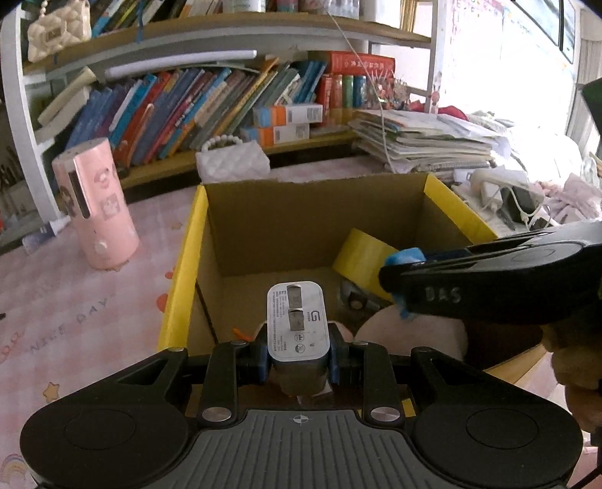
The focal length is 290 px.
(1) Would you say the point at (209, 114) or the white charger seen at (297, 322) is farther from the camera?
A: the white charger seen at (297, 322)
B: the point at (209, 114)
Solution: B
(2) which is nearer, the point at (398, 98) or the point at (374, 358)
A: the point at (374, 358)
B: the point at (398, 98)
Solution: A
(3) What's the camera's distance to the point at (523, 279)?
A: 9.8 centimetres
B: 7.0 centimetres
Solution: B
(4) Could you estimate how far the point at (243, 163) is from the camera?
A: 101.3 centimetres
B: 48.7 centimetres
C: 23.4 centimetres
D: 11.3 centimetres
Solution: B
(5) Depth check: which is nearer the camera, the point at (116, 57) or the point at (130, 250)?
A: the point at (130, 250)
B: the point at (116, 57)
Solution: A
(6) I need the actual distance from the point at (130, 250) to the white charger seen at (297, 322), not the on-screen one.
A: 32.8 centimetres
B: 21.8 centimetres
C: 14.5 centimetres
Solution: A
